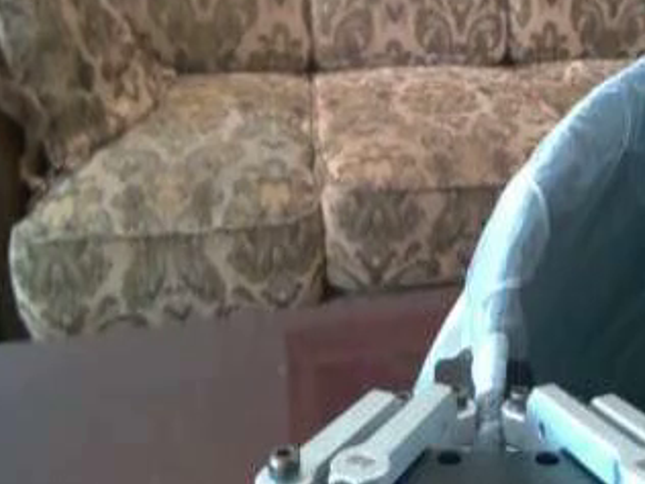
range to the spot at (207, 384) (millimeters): 816
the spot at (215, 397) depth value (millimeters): 799
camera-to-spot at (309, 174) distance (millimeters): 1330
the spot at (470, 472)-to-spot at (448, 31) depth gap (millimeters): 1583
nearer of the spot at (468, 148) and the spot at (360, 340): spot at (360, 340)
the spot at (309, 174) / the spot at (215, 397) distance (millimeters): 586
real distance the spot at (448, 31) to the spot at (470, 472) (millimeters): 1678
